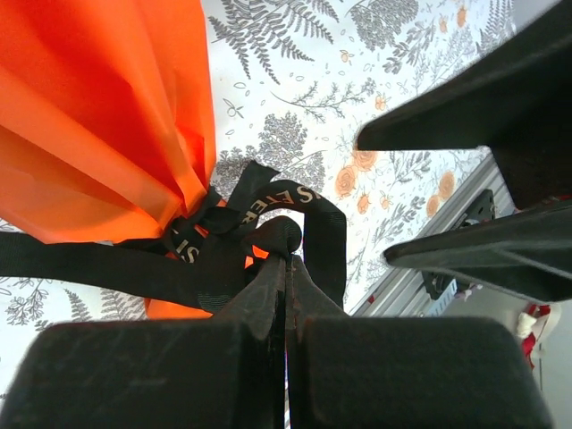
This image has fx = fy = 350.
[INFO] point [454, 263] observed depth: 12.8 centimetres.
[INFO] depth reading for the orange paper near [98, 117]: 15.8 centimetres.
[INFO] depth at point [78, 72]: 14.7 centimetres.
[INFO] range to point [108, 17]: 13.3 centimetres.
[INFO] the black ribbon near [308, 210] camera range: 19.3 centimetres.
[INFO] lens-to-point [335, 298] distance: 17.3 centimetres.
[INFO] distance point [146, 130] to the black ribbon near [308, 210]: 9.2 centimetres.
